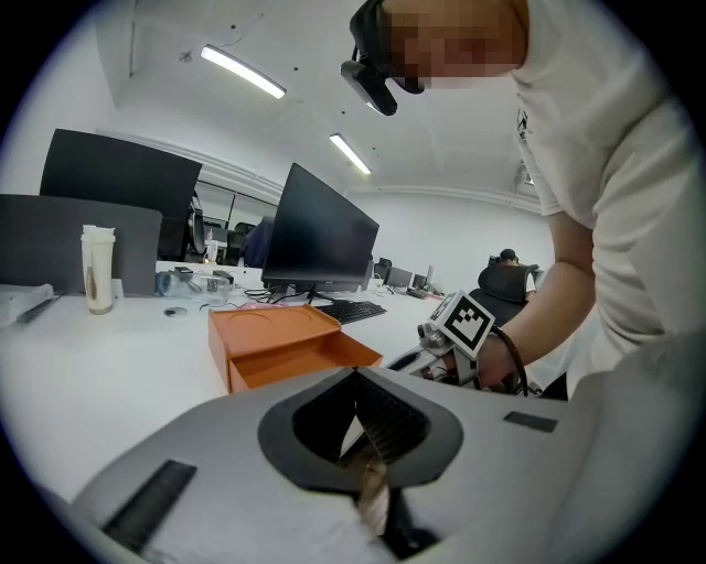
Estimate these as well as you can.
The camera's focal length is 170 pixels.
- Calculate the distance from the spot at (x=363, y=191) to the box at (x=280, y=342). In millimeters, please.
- Roughly 4442 mm
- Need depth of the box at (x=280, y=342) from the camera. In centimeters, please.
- Roughly 27.0 cm
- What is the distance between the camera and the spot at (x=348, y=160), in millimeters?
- Roughly 3495 mm
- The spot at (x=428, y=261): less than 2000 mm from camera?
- No
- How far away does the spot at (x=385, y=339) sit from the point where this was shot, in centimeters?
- Roughly 54.6 cm
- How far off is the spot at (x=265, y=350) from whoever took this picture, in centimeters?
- Roughly 24.1 cm
